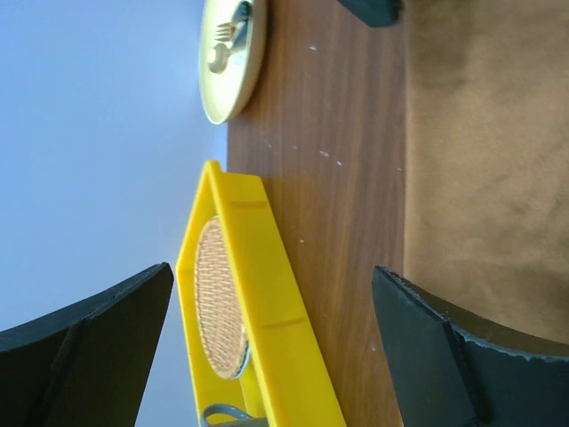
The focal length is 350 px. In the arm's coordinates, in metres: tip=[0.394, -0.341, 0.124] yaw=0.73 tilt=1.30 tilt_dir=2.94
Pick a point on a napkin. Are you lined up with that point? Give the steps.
Napkin: at (484, 151)
Going straight down, the gripper lands at: (432, 264)
Offset right in the image: about 0.032 m
Offset up in the image: about 0.056 m
Image right, in the arm's axes = (cos(yaw), sin(yaw)) = (cos(0.73), sin(0.73)) = (0.745, 0.667)
Image up, in the arm's axes = (-sin(yaw), cos(yaw)) = (-0.667, 0.745)
Move = offset right * image right + offset up * image up = 0.032 * (0.745, 0.667) + 0.056 * (-0.667, 0.745) = (-0.014, 0.063) m
New position = tip + move = (0.394, -0.341) + (-0.014, 0.063) = (0.380, -0.278) m
Length of the move = sqrt((-0.014)^2 + 0.063^2) = 0.065 m
Lined up (within 0.02 m)? 0.065 >= 0.02, so no
